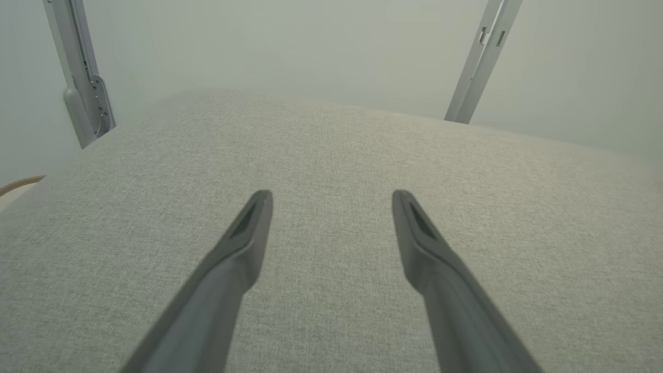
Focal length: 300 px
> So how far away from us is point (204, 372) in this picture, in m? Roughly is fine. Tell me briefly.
Roughly 0.06 meters.
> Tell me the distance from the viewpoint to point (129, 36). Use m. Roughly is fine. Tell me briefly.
Somewhere near 0.72 meters.
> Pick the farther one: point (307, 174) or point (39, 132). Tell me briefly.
That would be point (39, 132).
